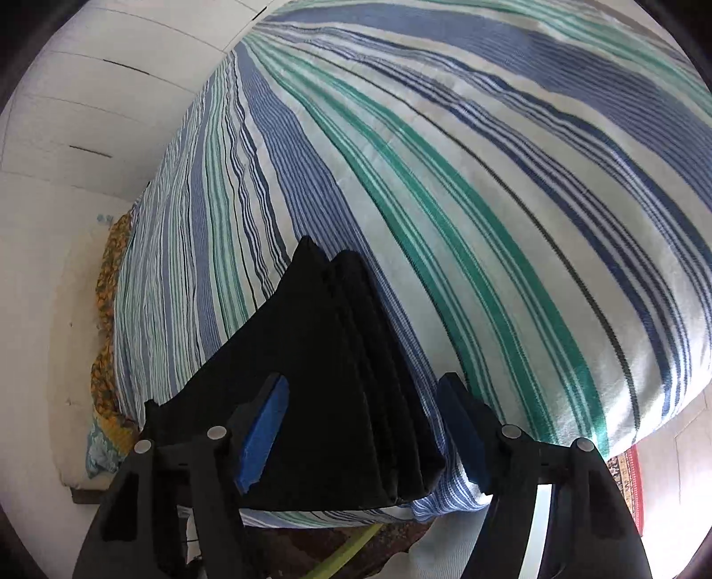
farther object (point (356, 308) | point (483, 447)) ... point (356, 308)
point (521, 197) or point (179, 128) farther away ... point (179, 128)
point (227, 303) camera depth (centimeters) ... 26.4
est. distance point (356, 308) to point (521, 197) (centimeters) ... 10.1
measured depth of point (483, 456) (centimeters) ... 6.6
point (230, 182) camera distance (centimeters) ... 29.8
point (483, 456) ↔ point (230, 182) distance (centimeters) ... 36.9
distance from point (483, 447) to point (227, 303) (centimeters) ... 26.7
